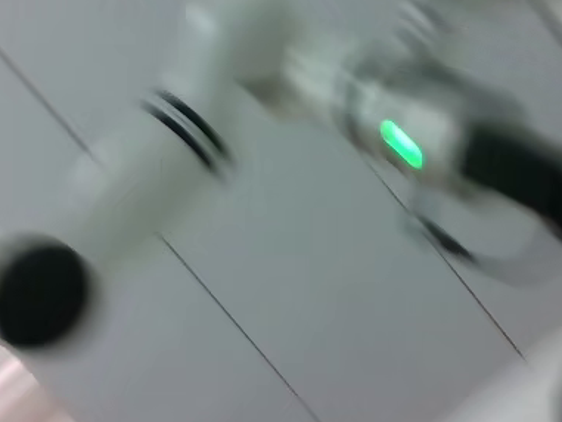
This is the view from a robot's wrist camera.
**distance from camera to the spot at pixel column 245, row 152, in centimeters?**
141.5 centimeters.

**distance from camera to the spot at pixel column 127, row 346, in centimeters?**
147.5 centimeters.

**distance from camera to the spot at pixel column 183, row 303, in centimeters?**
146.2 centimeters.

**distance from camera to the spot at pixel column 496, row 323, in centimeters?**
145.2 centimeters.

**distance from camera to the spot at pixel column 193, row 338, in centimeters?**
147.2 centimeters.

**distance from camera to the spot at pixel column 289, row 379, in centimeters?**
147.4 centimeters.

